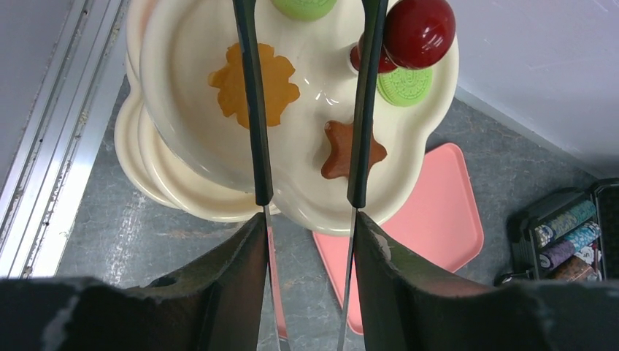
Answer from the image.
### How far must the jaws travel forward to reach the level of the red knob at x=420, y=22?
3.6 cm

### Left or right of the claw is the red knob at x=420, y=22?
right

